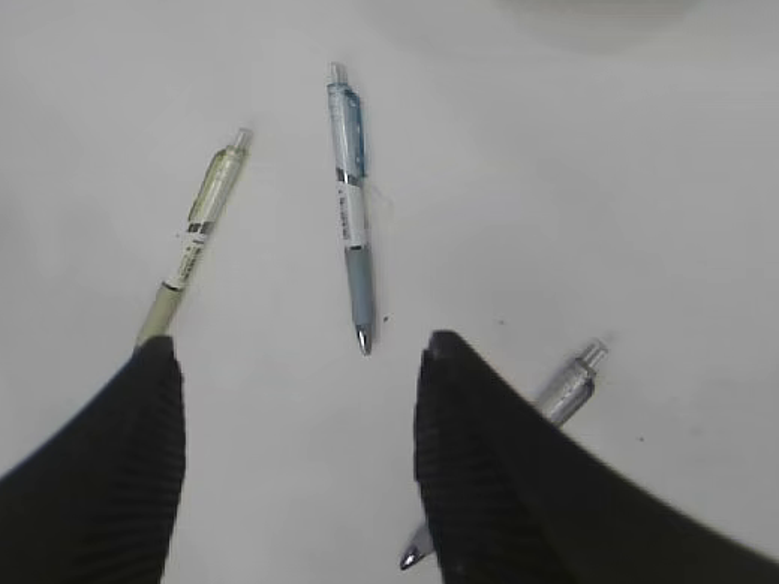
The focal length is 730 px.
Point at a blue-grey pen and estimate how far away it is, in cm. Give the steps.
Location: (345, 102)
Opposite edges: (340, 64), (370, 353)
Size in the image = sqrt((370 - 340)**2 + (353 - 64)**2) = 291 px
Actual size ~ 14.9 cm
Depth = focal length * actual size / size in the image = 730 * 14.9 / 291 = 37.4 cm
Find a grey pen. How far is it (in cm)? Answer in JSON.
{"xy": [571, 390], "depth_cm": 34.4}
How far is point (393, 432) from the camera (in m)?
0.378
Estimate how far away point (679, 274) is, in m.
0.338
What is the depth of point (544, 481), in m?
0.076
